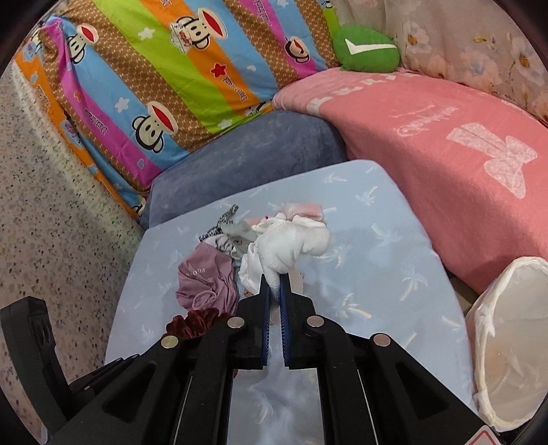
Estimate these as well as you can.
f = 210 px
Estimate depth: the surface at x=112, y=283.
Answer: 62.6cm
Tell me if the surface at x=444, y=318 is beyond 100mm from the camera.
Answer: yes
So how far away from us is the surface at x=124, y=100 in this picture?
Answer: 55.8cm
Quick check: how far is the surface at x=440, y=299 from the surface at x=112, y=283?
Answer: 95.2cm
